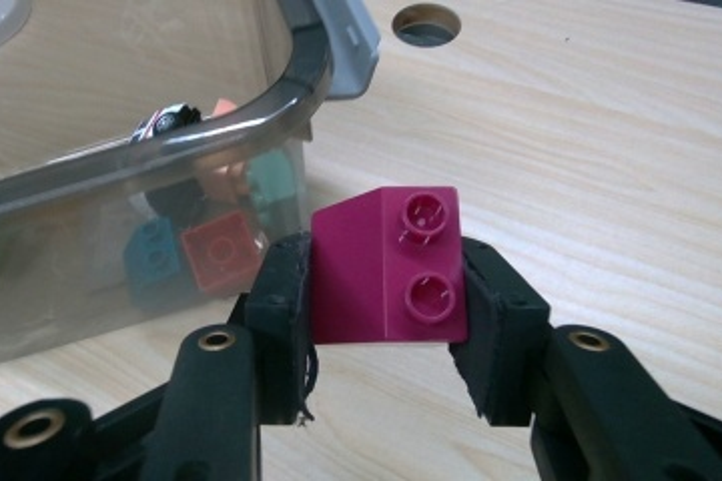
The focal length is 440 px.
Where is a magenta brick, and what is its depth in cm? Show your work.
Pixel: (386, 237)
Opposite edges: (387, 189), (389, 339)
Size in pixels = sqrt((389 - 387)^2 + (339 - 189)^2) = 150 px
Actual size ≈ 2.9 cm
Depth = focal length * actual size / size in pixels = 440 * 2.9 / 150 = 8.5 cm
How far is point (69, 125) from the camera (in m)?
0.28
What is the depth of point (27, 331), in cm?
19.2
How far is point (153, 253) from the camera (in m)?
0.16
